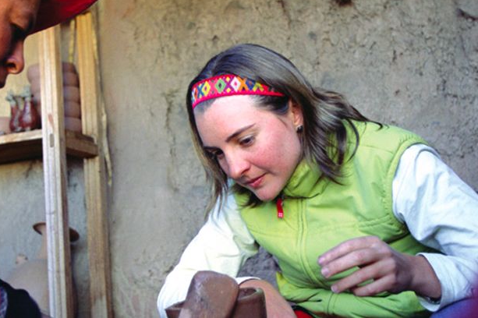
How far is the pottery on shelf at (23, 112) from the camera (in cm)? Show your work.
Edge pixels: (25, 87), (33, 130)
Physical size ≈ 19.7 cm
Apparent size = sqrt((33 - 25)^2 + (130 - 87)^2) = 44 px
Focal length ≈ 740 px
Depth = focal length * physical size / apparent size = 740 * 19.7 / 44 = 331.3 cm
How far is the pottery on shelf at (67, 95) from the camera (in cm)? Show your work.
Edge pixels: (67, 61), (67, 129)
Physical size ≈ 31.1 cm
Apparent size = 129 - 61 = 68 px
Depth = focal length * physical size / apparent size = 740 * 31.1 / 68 = 338.4 cm
